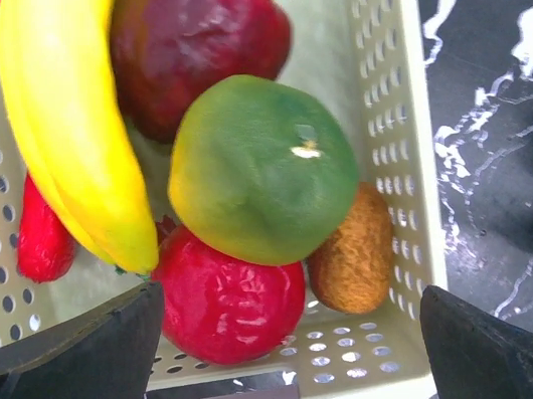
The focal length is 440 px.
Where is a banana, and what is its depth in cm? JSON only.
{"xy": [51, 32], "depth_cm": 15.1}
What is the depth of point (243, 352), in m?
0.192
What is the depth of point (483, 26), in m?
0.241
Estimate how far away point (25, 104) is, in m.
0.156
